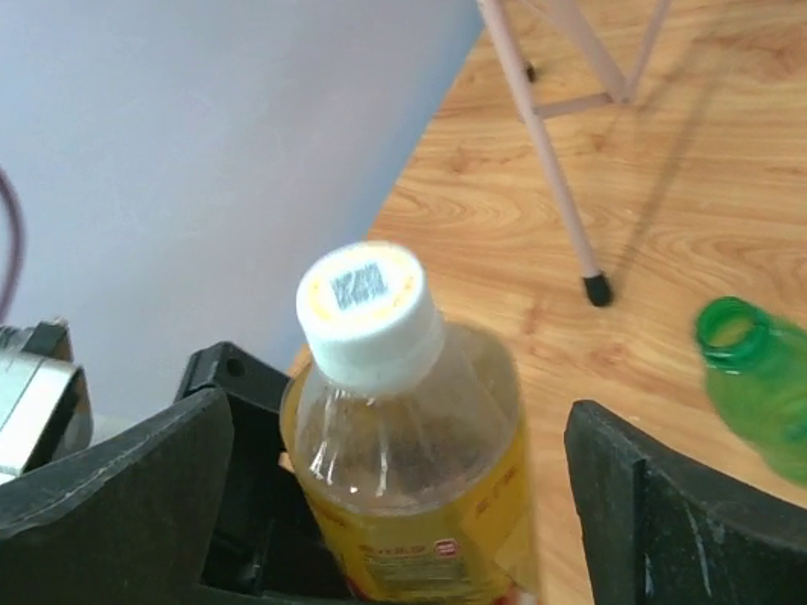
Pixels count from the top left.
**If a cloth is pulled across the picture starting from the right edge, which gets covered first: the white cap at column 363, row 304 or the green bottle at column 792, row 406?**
the green bottle

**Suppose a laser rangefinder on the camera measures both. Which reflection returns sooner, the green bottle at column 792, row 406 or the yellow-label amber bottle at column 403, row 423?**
the yellow-label amber bottle

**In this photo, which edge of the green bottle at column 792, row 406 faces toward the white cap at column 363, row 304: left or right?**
left

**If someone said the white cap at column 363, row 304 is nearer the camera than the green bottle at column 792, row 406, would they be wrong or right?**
right

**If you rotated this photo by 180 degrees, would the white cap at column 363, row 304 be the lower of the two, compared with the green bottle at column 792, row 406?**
yes

